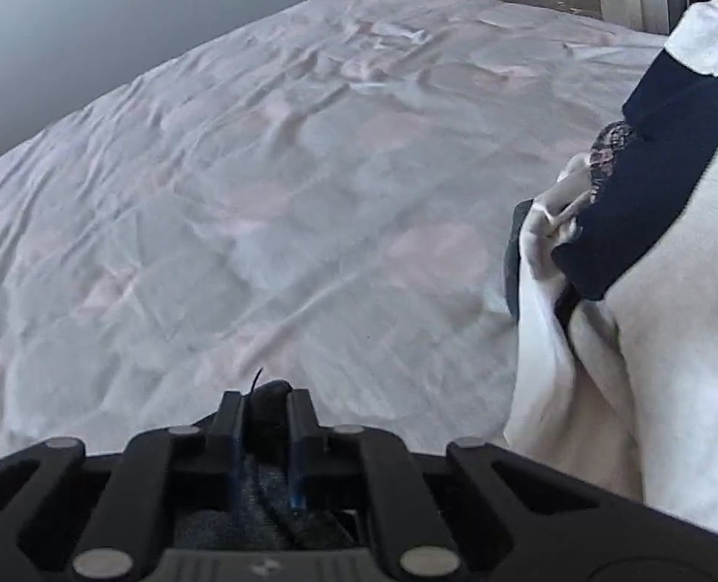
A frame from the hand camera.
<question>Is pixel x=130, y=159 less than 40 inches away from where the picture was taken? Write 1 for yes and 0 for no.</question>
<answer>1</answer>
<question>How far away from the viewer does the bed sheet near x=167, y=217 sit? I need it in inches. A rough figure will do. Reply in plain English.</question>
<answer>The bed sheet near x=167, y=217 sits 20 inches from the camera.</answer>
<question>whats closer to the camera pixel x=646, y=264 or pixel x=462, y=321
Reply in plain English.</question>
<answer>Of pixel x=646, y=264 and pixel x=462, y=321, the one in front from the camera's view is pixel x=646, y=264.</answer>
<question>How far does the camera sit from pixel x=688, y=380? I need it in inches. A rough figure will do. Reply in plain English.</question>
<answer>Pixel x=688, y=380 is at a depth of 7 inches.</answer>
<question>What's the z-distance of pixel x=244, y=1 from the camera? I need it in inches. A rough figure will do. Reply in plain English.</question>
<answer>The scene depth at pixel x=244, y=1 is 62 inches.</answer>
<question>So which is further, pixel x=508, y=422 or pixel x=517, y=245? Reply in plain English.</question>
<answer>Measured from the camera, the farther of pixel x=508, y=422 and pixel x=517, y=245 is pixel x=517, y=245.</answer>
